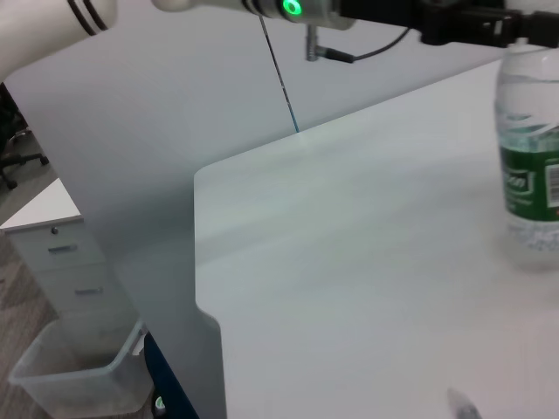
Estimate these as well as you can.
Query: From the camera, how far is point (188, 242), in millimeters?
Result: 953
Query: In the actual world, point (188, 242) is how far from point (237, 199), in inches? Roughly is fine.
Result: 10
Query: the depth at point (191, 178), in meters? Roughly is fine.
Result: 0.90
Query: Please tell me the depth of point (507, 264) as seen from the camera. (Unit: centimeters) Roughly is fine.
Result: 46
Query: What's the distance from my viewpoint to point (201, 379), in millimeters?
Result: 1134
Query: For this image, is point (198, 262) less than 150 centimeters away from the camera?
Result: Yep
